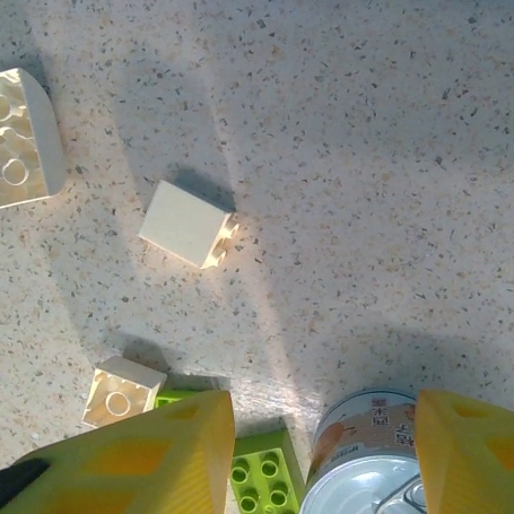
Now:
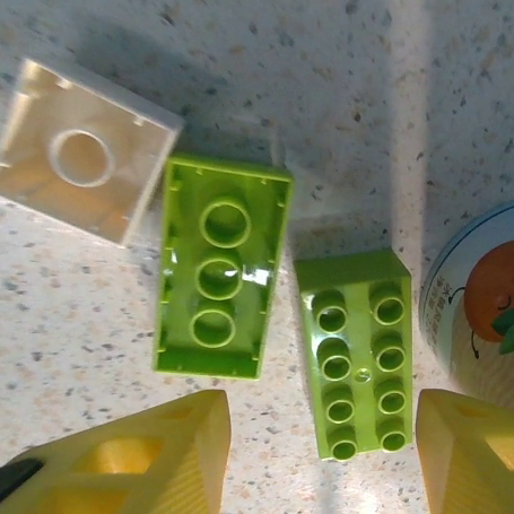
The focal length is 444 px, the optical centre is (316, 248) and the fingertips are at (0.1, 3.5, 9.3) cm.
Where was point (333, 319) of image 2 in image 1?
[239, 475]
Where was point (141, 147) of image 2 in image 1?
[139, 397]
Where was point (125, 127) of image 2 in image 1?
[133, 389]
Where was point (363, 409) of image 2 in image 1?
out of view
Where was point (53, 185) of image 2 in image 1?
[107, 416]
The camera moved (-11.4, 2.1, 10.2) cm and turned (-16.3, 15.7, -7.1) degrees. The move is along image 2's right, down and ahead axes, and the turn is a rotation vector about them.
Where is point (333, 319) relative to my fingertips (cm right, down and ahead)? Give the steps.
Match in image 1: (239, 475)
Lens distortion: small
Without the rotation = (239, 475) rotated by (16.3, -15.7, 7.1) degrees = (97, 327)
Shift in x = 97 - 333 = -236 px
Pixels from centre = 97 - 316 = -219 px
Depth = (focal length · move right - pixels from centre · move ahead) / shift = (444 · (-11.4) - (-219) · 10.2) / (-236) = (-5061.6 - (-2233.8)) / (-236) = -2827.8 / (-236) = 12.0 cm
Right of the camera = (x - centre x) · depth / focal length = (333 - 316) · 12.0 / 444 = 0.5 cm
Down from the camera = (y - centre y) · depth / focal length = (319 - 248) · 12.0 / 444 = 1.9 cm
Offset = (right, down, depth) - fingertips = (0.5, 1.9, 12.0) - (0.1, 3.5, 9.3) = (0.4, -1.6, 2.7) cm
Between the fingers? no
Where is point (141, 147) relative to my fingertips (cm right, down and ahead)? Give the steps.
Match in image 1: (139, 397)
Lens distortion: small
Without the rotation = (139, 397) rotated by (16.3, -15.7, 7.1) degrees = (-22, 245)
Shift in x = -22 - 141 = -163 px
Pixels from centre = -22 - 316 = -338 px
Depth = (focal length · move right - pixels from centre · move ahead) / shift = (444 · (-11.4) - (-338) · 10.2) / (-163) = (-5061.6 - (-3447.6)) / (-163) = -1614 / (-163) = 9.9 cm
Right of the camera = (x - centre x) · depth / focal length = (141 - 316) · 9.9 / 444 = -3.9 cm
Down from the camera = (y - centre y) · depth / focal length = (147 - 248) · 9.9 / 444 = -2.3 cm
Offset = (right, down, depth) - fingertips = (-3.9, -2.3, 9.9) - (0.1, 3.5, 9.3) = (-4.0, -5.8, 0.6) cm
Between the fingers? no
